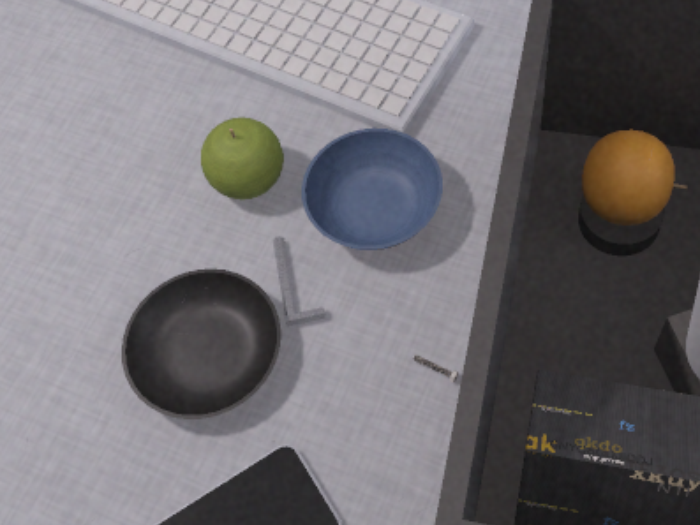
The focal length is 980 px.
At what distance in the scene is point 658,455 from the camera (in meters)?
0.550

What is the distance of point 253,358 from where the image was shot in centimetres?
72.1

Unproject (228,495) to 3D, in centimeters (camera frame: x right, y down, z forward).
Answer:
(-8.3, 16.0, 67.3)

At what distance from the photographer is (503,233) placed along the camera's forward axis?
0.558 meters

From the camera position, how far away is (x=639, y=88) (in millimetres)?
712

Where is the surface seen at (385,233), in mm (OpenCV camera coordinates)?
(28, -22, 757)

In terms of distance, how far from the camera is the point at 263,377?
0.695 meters

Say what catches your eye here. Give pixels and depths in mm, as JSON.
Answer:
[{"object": "box", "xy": [674, 476], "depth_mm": 538}, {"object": "bowl", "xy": [201, 344], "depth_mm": 732}, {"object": "keyboard", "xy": [242, 4], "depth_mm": 864}]

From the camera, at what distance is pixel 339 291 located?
0.743m

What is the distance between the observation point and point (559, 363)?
27.31 inches

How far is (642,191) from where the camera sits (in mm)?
665
